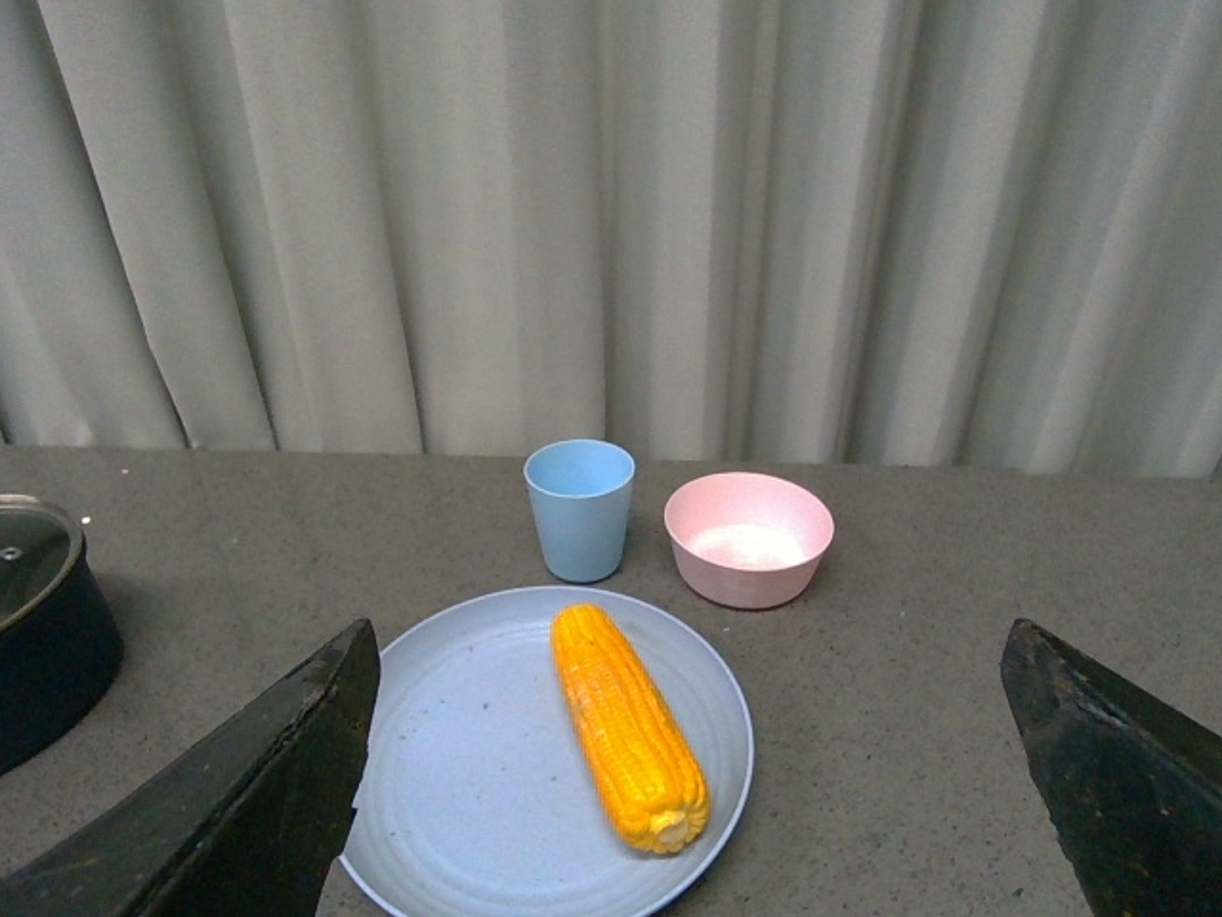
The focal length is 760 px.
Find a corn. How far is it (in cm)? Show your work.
Position in the image: (629, 726)
Edges: (582, 750), (669, 707)
Apparent size = sqrt((669 - 582)^2 + (750 - 707)^2) = 97 px
Real size ≈ 5.0 cm
Depth = focal length * real size / apparent size = 760 * 5.0 / 97 = 39.2 cm
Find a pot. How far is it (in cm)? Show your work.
Position in the image: (48, 652)
Edges: (62, 511), (62, 736)
Apparent size = 736 - 511 = 225 px
Real size ≈ 13.3 cm
Depth = focal length * real size / apparent size = 760 * 13.3 / 225 = 44.9 cm
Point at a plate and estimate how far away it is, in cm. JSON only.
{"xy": [461, 767], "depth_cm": 41.1}
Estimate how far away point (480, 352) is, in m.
0.66
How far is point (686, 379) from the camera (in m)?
0.67
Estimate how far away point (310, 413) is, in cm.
68.8
